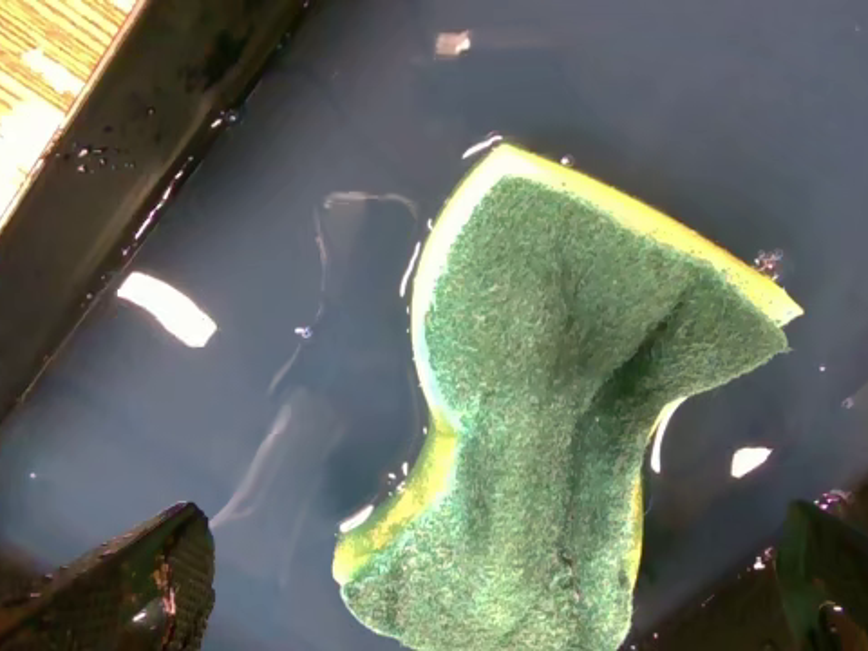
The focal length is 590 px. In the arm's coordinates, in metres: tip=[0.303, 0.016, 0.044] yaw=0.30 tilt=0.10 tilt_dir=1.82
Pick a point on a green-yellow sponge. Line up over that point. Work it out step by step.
Green-yellow sponge: at (568, 398)
Spot straight below the gripper: (488, 456)
Offset right in the image ~ 0.015 m
Offset up in the image ~ 0.012 m
Image right, in the arm's axes = (cos(yaw), sin(yaw)) = (cos(0.30), sin(0.30)) = (0.955, 0.296)
Image up, in the arm's axes = (-sin(yaw), cos(yaw)) = (-0.296, 0.955)
Move = offset right * image right + offset up * image up = 0.015 * (0.955, 0.296) + 0.012 * (-0.296, 0.955) = (0.011, 0.016) m
Target = tip + move = (0.303, 0.016) + (0.011, 0.016) = (0.314, 0.032) m
Distance to move = sqrt(0.011**2 + 0.016**2) = 0.019 m
Lined up before moving (within 0.02 m)? 0.019 < 0.02, so yes
